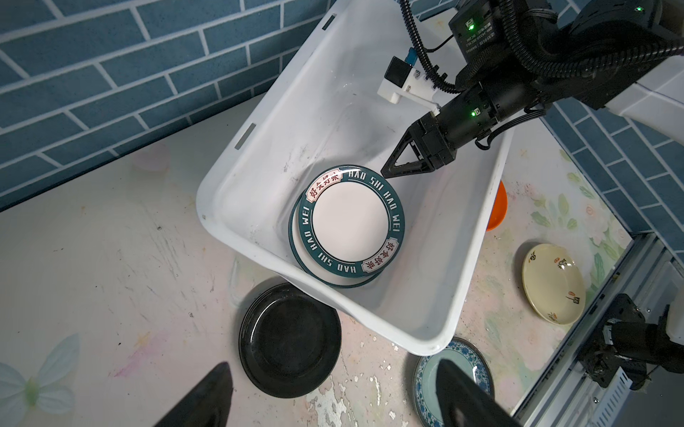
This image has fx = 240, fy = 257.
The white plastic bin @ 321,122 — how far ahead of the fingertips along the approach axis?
0.425 m
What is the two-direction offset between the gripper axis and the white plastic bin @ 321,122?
left by 0.014 m, up by 0.061 m
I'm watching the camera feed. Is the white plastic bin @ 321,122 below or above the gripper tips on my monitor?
above
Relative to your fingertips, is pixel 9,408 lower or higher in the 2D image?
lower
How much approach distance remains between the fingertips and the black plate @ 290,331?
0.203 m
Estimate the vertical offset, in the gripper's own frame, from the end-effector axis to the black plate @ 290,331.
down by 0.199 m
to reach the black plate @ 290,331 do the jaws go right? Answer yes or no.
no
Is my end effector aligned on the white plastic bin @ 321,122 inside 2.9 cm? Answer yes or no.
no
